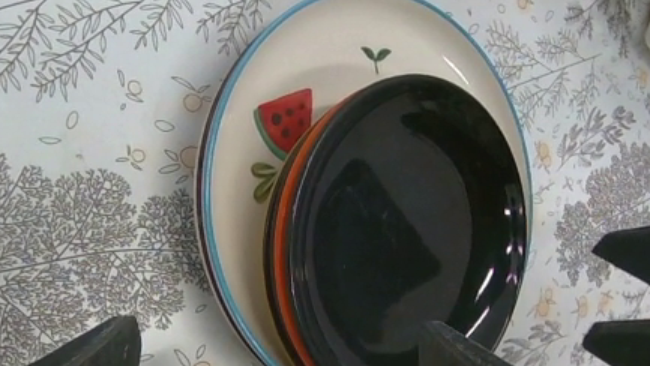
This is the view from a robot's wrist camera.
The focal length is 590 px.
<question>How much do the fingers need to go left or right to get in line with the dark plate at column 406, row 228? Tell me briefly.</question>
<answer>Maybe 5.8 cm right.</answer>
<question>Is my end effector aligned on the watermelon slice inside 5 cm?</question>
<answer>Yes</answer>
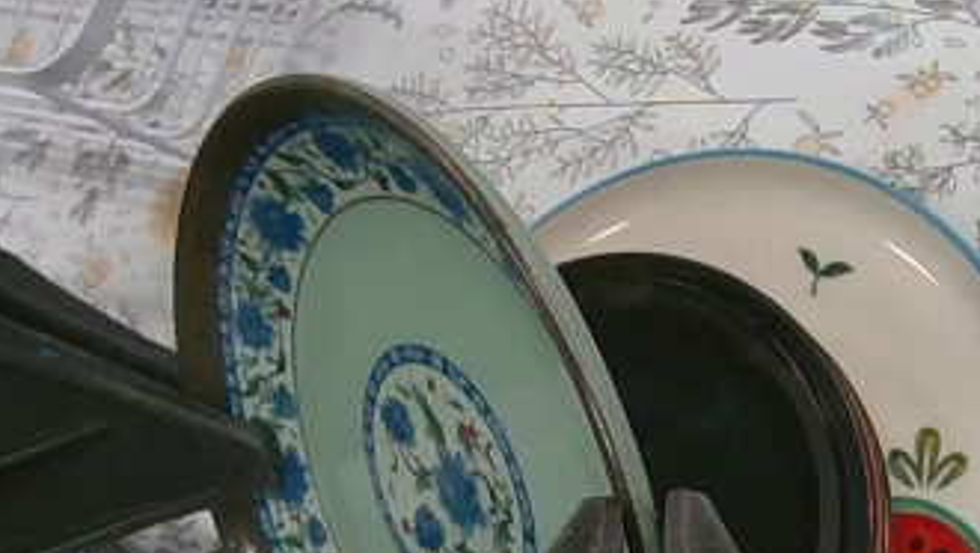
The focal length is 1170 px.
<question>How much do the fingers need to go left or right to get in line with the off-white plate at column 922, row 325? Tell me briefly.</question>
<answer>Maybe 7.8 cm right.</answer>
